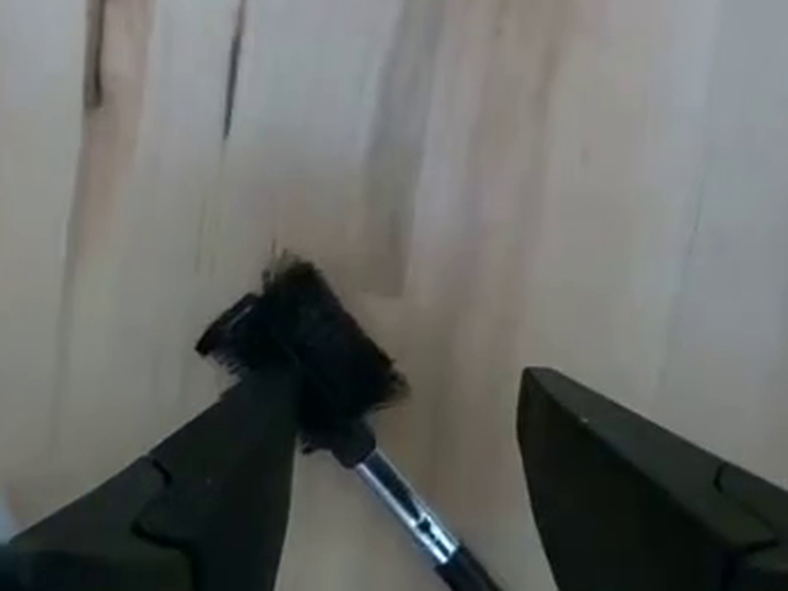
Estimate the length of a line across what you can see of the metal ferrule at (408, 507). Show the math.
Real span ~ 2.1 cm
Opposite edges: (367, 458), (450, 557)
Span in pixels = sqrt((450 - 367)**2 + (557 - 458)**2) = 129 px
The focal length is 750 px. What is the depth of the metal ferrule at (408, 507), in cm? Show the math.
Depth = focal length * real span / span in pixels = 750 * 2.1 / 129 = 12.2 cm
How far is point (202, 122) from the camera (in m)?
0.113
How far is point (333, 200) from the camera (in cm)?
11.5
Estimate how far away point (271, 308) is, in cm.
11.3
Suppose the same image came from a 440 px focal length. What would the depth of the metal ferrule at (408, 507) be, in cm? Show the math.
Depth = focal length * real span / span in pixels = 440 * 2.1 / 129 = 7.2 cm
